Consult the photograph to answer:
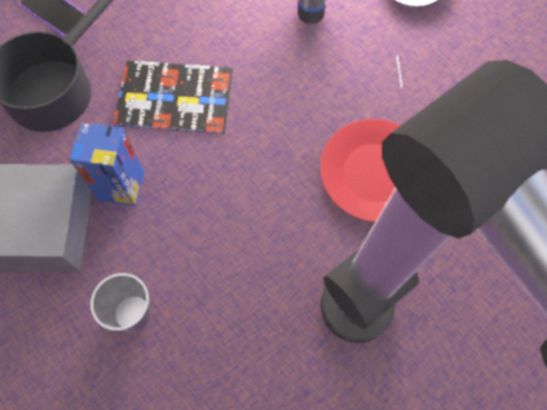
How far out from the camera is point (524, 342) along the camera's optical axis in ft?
3.425

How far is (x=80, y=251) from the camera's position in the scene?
109.4 cm

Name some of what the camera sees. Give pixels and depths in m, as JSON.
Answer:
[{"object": "pot", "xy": [45, 73], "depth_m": 1.240}, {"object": "box", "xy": [107, 163], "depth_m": 0.974}]

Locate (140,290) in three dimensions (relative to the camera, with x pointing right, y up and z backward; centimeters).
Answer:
(-22.1, -14.2, -103.2)

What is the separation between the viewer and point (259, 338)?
105.0 cm

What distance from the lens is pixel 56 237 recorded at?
1016 millimetres

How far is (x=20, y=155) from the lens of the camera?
1177 mm

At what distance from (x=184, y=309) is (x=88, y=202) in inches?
10.58

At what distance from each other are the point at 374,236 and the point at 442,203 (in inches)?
9.38

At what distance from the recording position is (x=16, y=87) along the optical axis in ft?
4.028

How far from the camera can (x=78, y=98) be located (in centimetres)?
116.7

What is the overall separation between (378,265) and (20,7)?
3.347ft

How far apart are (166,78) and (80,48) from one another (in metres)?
0.199

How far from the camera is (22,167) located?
41.83 inches

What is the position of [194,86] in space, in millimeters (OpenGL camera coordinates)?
(-158, 239, -1222)
